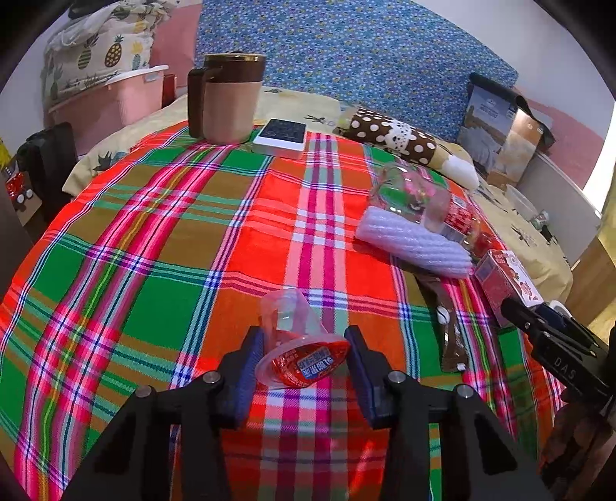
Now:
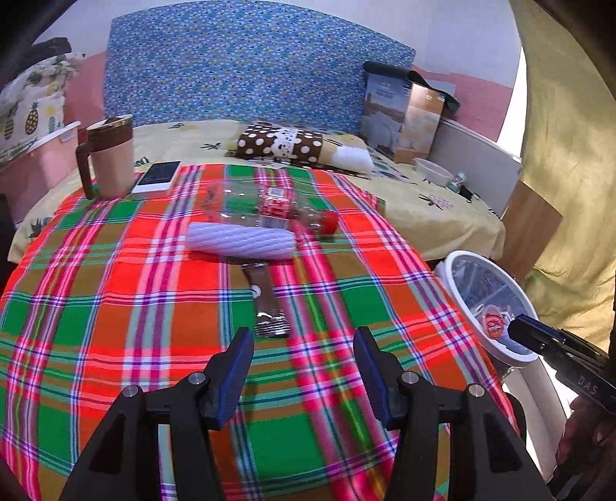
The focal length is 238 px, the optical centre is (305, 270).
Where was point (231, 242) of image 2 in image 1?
[416, 246]
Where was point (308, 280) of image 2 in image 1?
[473, 309]
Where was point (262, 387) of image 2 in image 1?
hidden
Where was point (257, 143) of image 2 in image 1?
[371, 128]
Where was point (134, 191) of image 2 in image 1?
[256, 142]
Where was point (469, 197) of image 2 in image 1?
[548, 239]
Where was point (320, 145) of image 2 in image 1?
[434, 148]
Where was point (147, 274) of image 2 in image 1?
[297, 257]
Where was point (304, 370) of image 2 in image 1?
hidden
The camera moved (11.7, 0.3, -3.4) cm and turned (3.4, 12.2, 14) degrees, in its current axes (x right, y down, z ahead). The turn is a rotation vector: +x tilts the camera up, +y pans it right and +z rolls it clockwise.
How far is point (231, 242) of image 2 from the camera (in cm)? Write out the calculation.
Same point in image 1: (416, 246)
Lens distortion: too large to triangulate
Depth ≈ 22.4 cm
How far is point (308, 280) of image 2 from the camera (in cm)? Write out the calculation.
Same point in image 1: (473, 309)
Lens distortion: too large to triangulate
Depth ≈ 23.9 cm
